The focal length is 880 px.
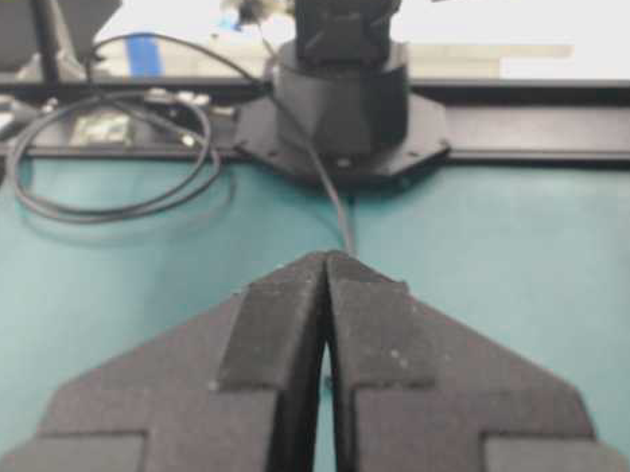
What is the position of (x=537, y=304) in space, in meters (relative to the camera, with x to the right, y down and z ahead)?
(0.159, 0.049, 0.621)

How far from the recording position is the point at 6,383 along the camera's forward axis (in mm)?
532

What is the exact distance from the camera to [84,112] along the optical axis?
33.45 inches

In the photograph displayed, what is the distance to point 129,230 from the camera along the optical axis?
693 mm

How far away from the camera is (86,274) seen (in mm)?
636

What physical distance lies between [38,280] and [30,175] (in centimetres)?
15.9

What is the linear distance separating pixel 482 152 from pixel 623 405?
29.9cm

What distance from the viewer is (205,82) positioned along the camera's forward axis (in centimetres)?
89.0

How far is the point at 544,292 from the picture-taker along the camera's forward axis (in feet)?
2.073

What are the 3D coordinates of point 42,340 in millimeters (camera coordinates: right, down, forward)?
(-176, 68, 568)

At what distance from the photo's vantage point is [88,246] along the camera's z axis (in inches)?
26.27

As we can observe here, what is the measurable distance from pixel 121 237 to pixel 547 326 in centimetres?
32.7

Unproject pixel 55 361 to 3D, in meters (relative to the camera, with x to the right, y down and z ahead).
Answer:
(-0.164, 0.079, 0.553)

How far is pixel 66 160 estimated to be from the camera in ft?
2.550

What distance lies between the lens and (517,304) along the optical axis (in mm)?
619
